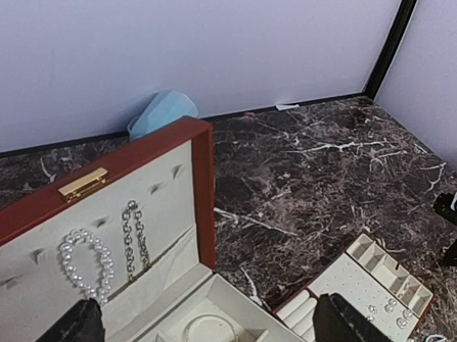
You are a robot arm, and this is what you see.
### fingertips to the jewelry case at (0,280), forward component along the gripper's pointing direction only?
6.1 cm

### Lateral shift needed to align the end effector with the jewelry case at (0,280)?
left: 12.6 cm

